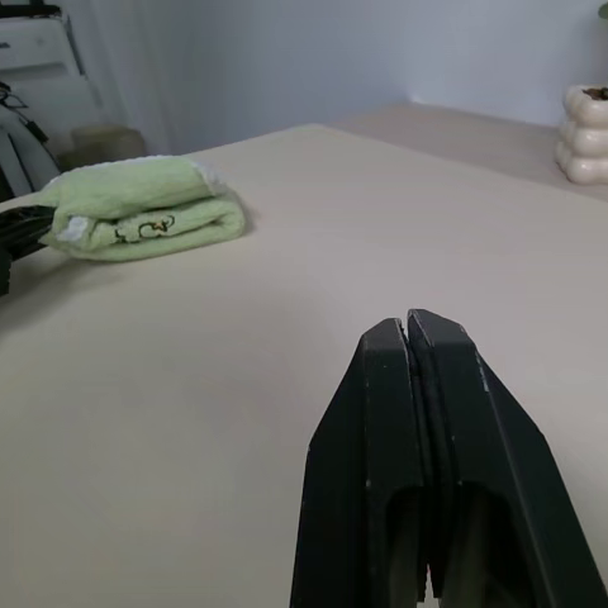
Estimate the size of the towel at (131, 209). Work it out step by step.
Real size: about 13.7 cm
Endpoints: (54, 223), (232, 192)
Apparent size = sqrt((232 - 54)^2 + (223 - 192)^2) = 181 px
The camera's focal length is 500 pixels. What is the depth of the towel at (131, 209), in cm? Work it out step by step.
Distance from the camera = focal length * real size / apparent size = 500 * 13.7 / 181 = 37.8 cm
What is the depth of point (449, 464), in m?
0.06
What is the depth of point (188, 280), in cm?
36.7
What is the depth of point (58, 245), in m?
0.38
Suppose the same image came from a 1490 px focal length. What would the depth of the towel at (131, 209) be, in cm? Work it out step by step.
Distance from the camera = focal length * real size / apparent size = 1490 * 13.7 / 181 = 112.8 cm
